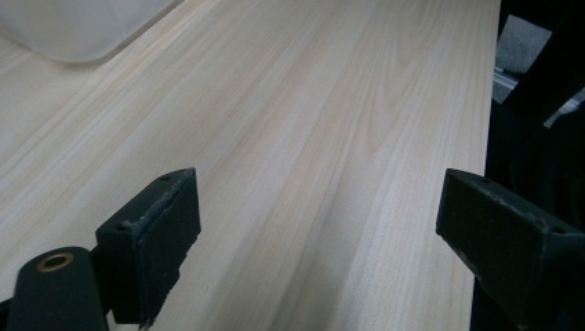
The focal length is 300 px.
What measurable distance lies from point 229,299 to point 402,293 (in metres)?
0.080

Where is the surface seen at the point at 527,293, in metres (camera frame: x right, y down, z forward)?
(0.050, 0.027, 0.063)

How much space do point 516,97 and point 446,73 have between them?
224 mm

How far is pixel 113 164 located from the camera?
145 millimetres

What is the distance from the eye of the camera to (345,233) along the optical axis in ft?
0.493

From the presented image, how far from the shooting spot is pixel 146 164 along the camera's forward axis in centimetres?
14.8

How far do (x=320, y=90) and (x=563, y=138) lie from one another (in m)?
0.236

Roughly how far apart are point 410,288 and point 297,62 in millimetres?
149

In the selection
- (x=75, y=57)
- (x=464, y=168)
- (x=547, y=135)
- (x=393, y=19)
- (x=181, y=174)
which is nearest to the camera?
(x=181, y=174)

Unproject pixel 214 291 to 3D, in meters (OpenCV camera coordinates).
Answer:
(-0.033, 0.054, 0.128)

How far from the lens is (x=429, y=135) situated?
190 millimetres

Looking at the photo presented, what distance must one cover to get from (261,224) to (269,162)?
34 mm

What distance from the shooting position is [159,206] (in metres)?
0.072

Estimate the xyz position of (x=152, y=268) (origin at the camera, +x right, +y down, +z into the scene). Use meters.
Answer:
(-0.031, 0.023, 0.067)

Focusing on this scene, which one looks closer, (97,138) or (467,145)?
(97,138)

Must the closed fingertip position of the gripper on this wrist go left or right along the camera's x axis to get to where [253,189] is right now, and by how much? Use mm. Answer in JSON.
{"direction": "left", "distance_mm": 30}

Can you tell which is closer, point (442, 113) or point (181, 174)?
point (181, 174)

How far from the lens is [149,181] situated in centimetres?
14.5

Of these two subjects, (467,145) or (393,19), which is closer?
(467,145)

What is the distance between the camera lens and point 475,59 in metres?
0.236

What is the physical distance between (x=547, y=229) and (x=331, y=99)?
142mm

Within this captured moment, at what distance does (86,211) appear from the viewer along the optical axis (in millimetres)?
133

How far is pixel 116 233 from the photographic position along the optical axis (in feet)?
0.202

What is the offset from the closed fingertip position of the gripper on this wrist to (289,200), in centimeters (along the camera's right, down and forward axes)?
(-1.1, 1.0, 3.9)

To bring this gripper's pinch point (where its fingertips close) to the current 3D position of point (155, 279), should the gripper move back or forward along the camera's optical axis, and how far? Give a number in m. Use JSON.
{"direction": "back", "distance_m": 0.045}

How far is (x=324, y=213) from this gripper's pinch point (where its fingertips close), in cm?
4.4

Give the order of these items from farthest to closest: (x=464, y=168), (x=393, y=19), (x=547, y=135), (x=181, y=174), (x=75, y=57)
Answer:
(x=547, y=135), (x=393, y=19), (x=464, y=168), (x=75, y=57), (x=181, y=174)
